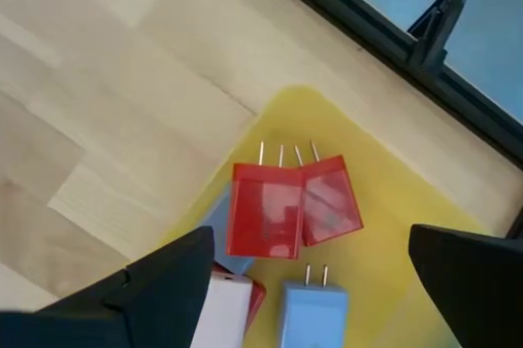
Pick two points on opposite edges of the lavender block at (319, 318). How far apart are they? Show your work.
Physical size ≈ 4.5 cm
Edges: (282, 316), (345, 320)
Apparent size = √((345 - 282)² + (320 - 316)²) = 63 px
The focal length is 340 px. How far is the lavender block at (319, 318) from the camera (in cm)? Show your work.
Depth = focal length × physical size / apparent size = 340 × 4.5 / 63 = 24.3 cm
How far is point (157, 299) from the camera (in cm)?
6.8
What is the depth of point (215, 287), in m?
0.196
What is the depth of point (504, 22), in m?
0.307
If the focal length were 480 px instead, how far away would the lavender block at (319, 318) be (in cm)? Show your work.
Depth = focal length × physical size / apparent size = 480 × 4.5 / 63 = 34.3 cm
